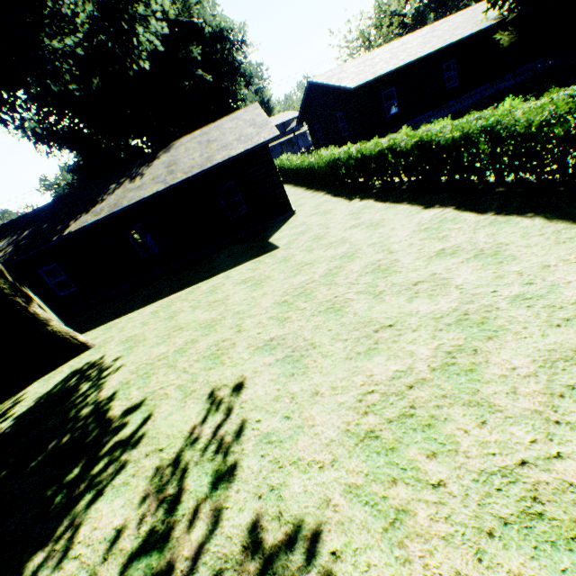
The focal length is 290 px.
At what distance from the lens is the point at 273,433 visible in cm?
378

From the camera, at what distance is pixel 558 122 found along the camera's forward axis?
553 cm

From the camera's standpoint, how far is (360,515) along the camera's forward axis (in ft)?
8.63

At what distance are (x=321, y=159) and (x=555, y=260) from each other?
14998 mm

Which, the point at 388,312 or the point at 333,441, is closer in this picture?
the point at 333,441

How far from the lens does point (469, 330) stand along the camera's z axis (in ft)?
12.9

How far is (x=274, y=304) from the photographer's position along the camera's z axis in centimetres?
696

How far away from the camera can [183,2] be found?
69.1 ft

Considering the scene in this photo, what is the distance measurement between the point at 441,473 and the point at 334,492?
103 centimetres

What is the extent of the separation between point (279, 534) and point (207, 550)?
786 mm

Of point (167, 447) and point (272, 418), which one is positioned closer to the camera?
point (272, 418)

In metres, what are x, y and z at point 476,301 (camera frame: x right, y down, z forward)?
(2.86, 0.20, 4.36)

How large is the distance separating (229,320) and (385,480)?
5121 millimetres

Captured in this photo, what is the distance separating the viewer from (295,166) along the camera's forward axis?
79.7ft

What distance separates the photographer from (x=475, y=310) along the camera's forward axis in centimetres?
421

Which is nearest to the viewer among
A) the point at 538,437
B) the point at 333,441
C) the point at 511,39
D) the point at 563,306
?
the point at 538,437

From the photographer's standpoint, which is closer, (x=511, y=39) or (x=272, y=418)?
(x=272, y=418)

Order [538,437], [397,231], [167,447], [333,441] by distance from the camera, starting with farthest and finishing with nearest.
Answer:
[397,231] → [167,447] → [333,441] → [538,437]

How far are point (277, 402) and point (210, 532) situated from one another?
5.32 ft

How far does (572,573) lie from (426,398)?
5.23 ft

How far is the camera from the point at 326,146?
88.0ft

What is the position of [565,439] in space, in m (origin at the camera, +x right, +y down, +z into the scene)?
(2.42, 1.32, 2.51)

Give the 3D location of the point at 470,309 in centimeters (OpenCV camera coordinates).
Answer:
(270, 31, 427)
